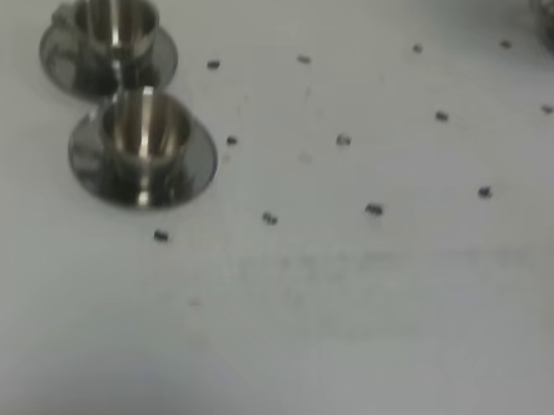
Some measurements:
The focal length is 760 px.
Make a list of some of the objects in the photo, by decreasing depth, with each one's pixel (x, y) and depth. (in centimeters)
metal saucer: [82, 75]; 51.5 cm
metal cup: [146, 134]; 48.1 cm
metal saucer: [89, 164]; 47.4 cm

